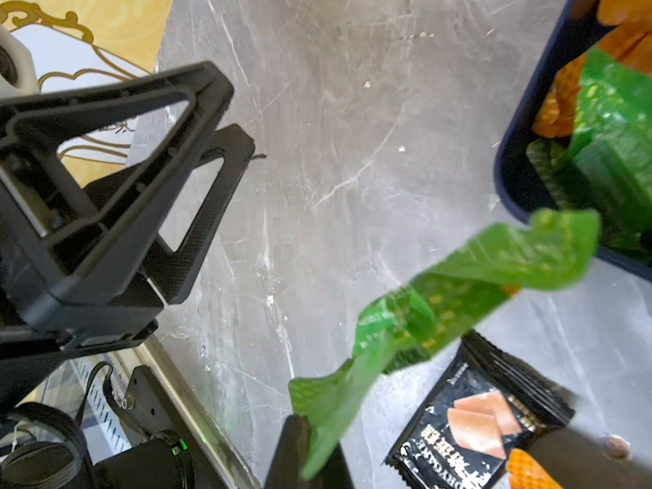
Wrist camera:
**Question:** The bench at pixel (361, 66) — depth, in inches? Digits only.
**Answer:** 9.6

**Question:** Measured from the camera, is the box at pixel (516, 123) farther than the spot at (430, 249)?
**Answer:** no

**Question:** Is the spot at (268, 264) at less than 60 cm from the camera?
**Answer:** yes

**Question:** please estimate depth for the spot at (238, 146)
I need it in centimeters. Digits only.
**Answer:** 17.2

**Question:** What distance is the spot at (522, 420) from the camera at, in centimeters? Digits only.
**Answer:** 18.1

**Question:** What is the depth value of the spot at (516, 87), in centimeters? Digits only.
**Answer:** 19.3

